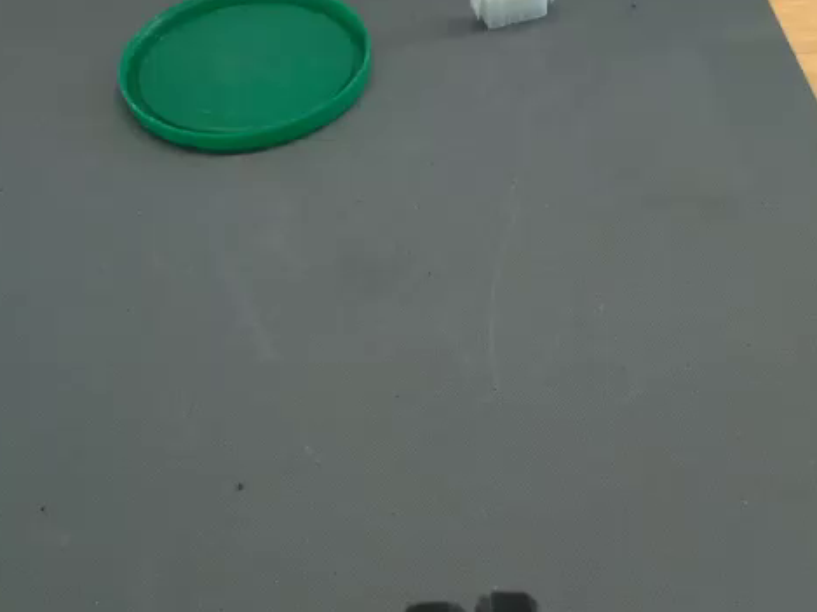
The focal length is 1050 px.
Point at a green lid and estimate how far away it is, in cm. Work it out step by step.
Location: (239, 68)
Edges: (123, 92), (367, 43)
Size in pixels = √((367 − 123)² + (92 − 43)²) = 249 px
Physical size ≈ 8.6 cm
Depth = focal length × physical size / size in pixels = 1050 × 8.6 / 249 = 36.3 cm
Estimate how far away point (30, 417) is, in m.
0.289
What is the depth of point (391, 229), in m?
0.325
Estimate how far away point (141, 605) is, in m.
0.252
